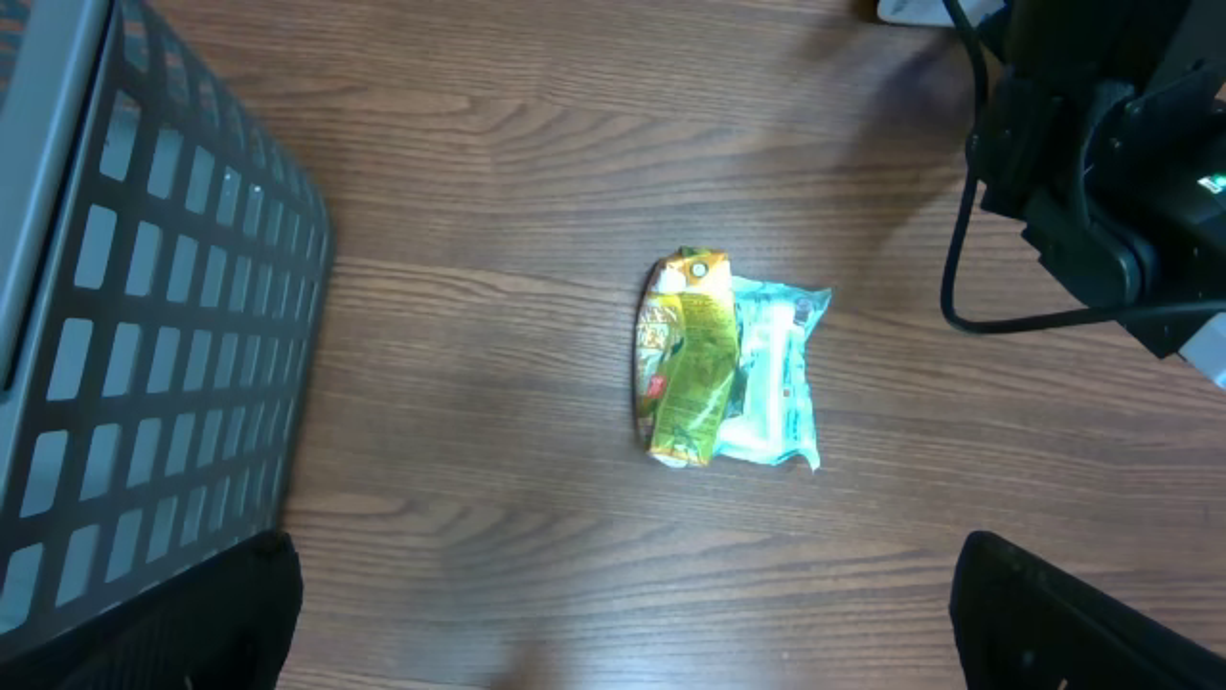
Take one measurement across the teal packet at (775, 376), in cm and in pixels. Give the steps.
Real size ≈ 12.1 cm
Opposite edges: (767, 464), (784, 284)
Size in the image = √((784 − 767)² + (464 − 284)²) = 181 px
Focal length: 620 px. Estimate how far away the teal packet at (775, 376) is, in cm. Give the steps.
Distance = focal length × real size / size in the image = 620 × 12.1 / 181 = 41.4 cm
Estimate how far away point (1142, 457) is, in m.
0.44
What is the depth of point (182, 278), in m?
0.25
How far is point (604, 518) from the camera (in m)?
0.43
